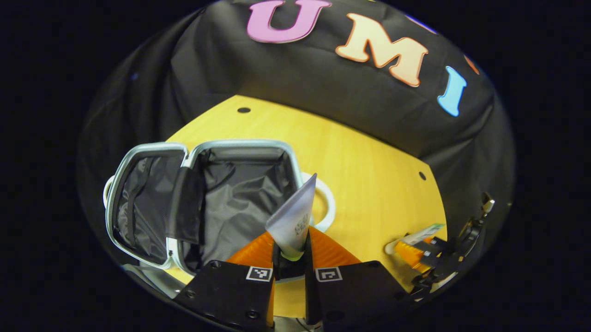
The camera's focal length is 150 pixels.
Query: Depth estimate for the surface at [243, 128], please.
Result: Roughly 467 millimeters
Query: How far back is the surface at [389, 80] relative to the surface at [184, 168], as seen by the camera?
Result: Roughly 130 millimeters
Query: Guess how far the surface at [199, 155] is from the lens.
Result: Roughly 280 millimeters
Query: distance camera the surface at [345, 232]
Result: Roughly 293 millimeters
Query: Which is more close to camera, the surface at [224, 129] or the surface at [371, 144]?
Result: The surface at [224, 129]
